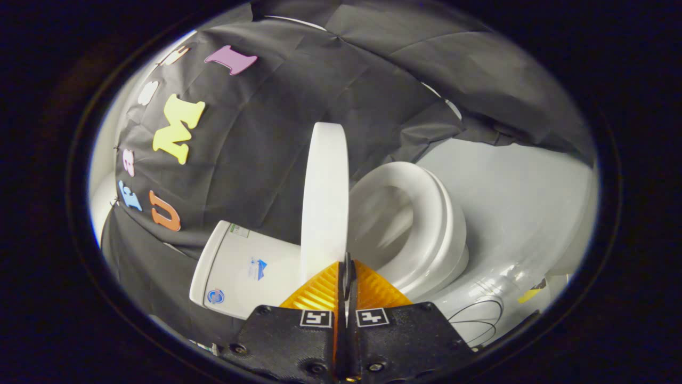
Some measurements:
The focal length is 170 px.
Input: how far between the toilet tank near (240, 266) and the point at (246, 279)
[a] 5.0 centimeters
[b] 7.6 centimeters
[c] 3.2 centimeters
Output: [a] 5.0 centimeters
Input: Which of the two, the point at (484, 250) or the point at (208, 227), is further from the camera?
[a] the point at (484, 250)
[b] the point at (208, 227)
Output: [b] the point at (208, 227)
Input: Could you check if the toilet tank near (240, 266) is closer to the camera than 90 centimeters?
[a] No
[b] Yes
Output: [b] Yes
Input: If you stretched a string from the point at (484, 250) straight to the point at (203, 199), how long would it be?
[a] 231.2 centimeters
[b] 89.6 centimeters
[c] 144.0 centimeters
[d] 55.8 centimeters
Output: [c] 144.0 centimeters
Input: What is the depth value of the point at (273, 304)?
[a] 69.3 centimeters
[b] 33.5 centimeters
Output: [b] 33.5 centimeters
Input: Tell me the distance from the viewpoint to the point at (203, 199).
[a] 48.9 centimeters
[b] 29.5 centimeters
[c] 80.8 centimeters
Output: [c] 80.8 centimeters
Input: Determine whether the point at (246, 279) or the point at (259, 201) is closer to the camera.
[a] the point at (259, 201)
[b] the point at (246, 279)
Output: [b] the point at (246, 279)
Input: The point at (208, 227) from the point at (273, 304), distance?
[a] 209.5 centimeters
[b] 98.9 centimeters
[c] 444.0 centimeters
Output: [b] 98.9 centimeters
